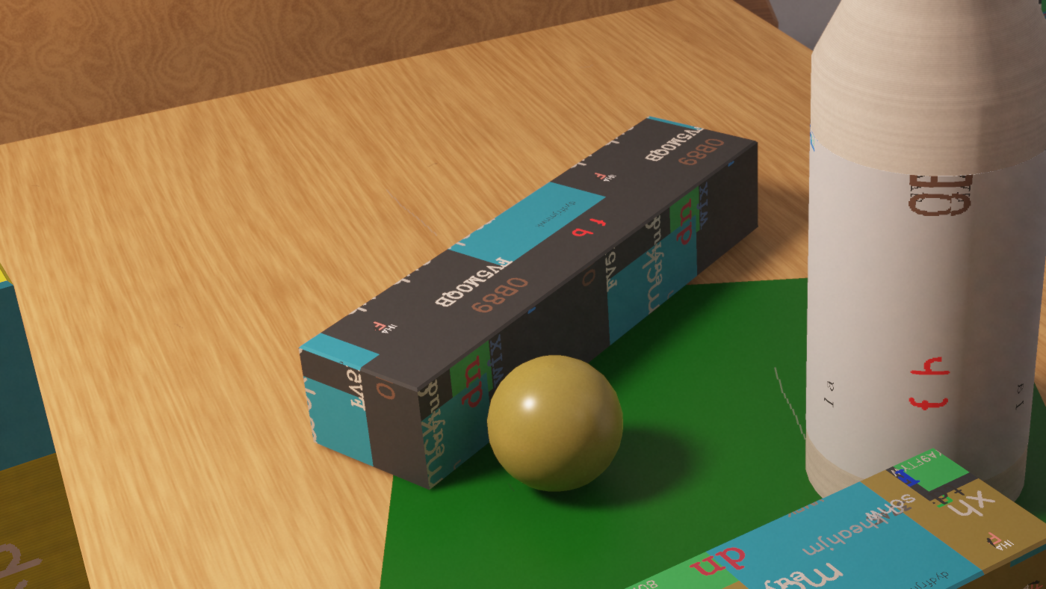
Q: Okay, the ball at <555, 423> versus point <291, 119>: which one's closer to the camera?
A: ball at <555, 423>
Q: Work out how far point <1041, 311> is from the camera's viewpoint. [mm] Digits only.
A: 574
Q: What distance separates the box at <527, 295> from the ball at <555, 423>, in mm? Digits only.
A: 65
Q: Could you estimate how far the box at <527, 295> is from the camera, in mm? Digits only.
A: 532
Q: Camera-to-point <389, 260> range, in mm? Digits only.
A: 638
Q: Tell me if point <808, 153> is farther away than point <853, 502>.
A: Yes
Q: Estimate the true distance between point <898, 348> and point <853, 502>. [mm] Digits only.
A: 44
